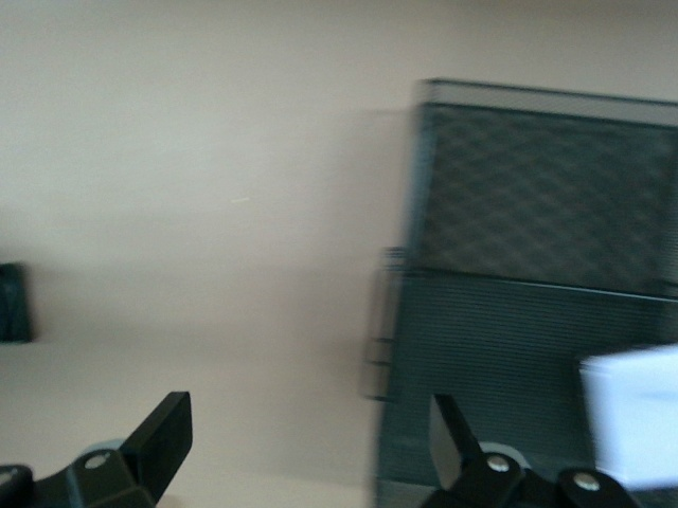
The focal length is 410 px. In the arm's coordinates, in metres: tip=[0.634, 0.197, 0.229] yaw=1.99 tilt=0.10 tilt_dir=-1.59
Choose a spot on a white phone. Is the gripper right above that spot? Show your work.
White phone: at (634, 413)
Spot straight below the gripper: (350, 299)
Gap right in the picture ≈ 0.182 m
Gap up in the picture ≈ -0.044 m
Picture right, in the arm's axes = (cos(yaw), sin(yaw)) = (cos(1.99), sin(1.99)) = (-0.407, 0.913)
Picture up, in the arm's axes = (-sin(yaw), cos(yaw)) = (-0.913, -0.407)
Move = gap right * picture right + gap up * picture up = 0.182 * (-0.407, 0.913) + (-0.044) * (-0.913, -0.407) = (-0.034, 0.184) m
Target = tip + move = (0.634, 0.197) + (-0.034, 0.184) = (0.600, 0.381) m
Length of the move = sqrt((-0.034)^2 + 0.184^2) = 0.187 m
Lined up (within 0.02 m)? 0.187 >= 0.02, so no
